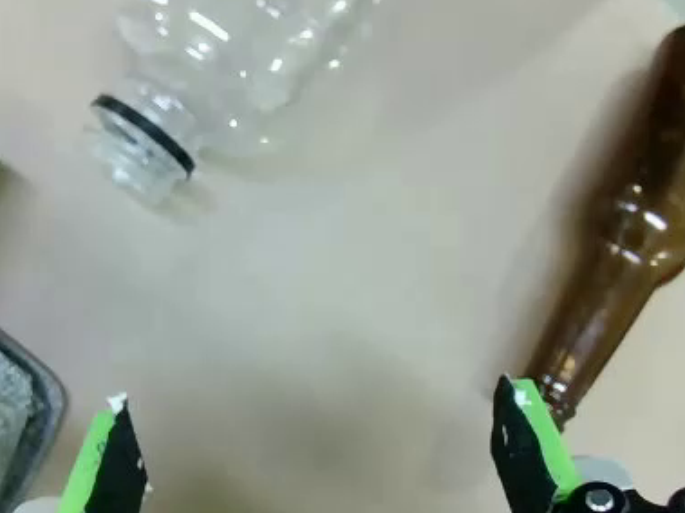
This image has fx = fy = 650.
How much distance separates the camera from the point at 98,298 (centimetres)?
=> around 23.8cm
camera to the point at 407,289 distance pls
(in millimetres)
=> around 263mm
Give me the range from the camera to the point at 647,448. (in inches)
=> around 11.0in
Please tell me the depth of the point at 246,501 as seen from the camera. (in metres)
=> around 0.242m
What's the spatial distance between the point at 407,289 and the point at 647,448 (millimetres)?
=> around 142mm
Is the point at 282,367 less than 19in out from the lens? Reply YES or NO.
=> YES
